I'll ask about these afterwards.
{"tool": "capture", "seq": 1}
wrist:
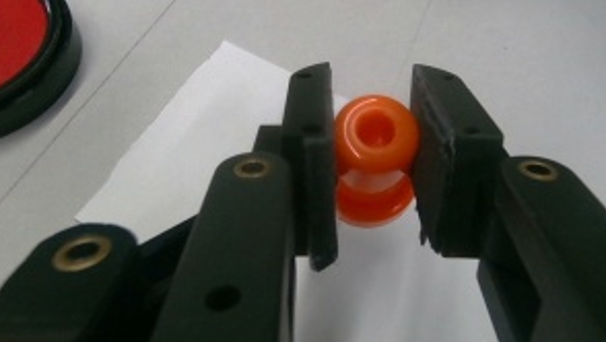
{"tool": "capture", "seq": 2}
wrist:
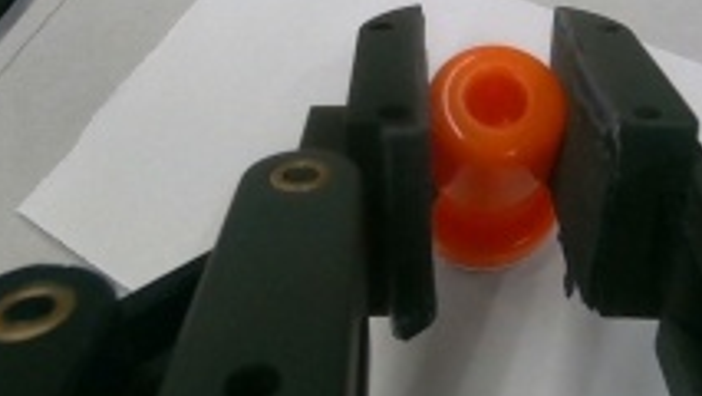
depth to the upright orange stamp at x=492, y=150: 9.1cm
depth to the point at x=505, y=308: 10.6cm
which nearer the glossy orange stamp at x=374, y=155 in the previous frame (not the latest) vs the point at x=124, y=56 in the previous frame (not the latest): the glossy orange stamp at x=374, y=155 in the previous frame (not the latest)
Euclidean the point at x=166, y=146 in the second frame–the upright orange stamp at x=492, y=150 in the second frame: 5.9cm
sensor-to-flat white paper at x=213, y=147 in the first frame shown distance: 14.4cm
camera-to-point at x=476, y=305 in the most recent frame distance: 10.7cm
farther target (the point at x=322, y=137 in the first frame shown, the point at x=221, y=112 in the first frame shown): the point at x=221, y=112 in the first frame shown
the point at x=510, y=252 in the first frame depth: 7.3cm
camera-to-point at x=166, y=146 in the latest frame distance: 12.4cm
